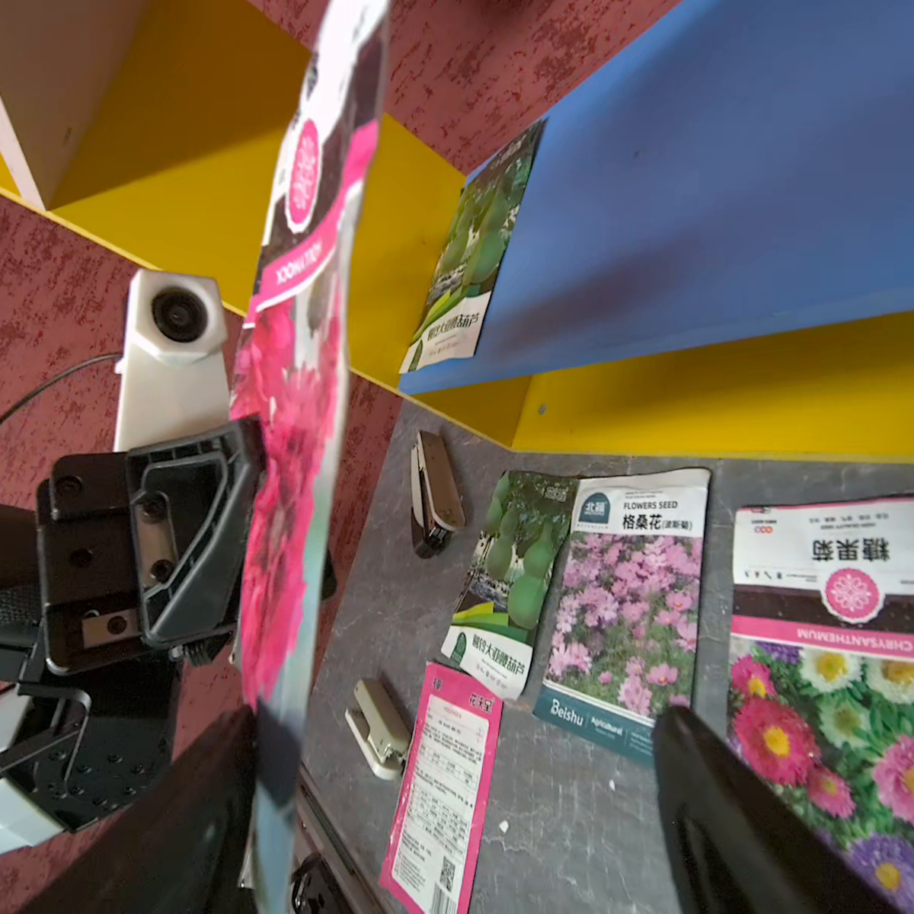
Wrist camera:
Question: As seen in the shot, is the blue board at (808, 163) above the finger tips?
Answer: yes

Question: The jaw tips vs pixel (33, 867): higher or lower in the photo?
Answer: higher

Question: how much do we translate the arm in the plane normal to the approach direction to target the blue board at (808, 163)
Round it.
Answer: right 13 cm, up 9 cm

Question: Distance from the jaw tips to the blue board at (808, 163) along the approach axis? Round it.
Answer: about 14 cm

